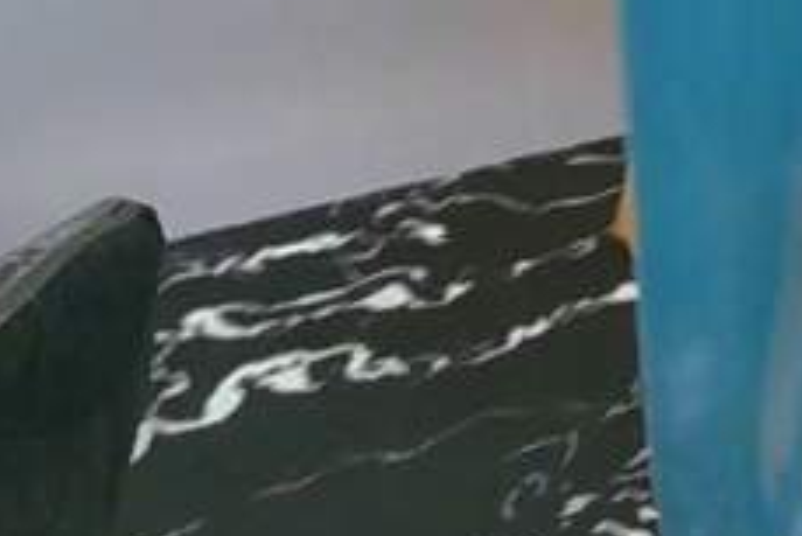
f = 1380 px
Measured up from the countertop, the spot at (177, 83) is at 49 mm.
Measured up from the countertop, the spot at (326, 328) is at 0 mm.
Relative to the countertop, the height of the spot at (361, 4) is 75 mm.
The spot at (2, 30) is 90 mm above the countertop.
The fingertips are 301 mm off the countertop.
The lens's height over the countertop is 395 mm.
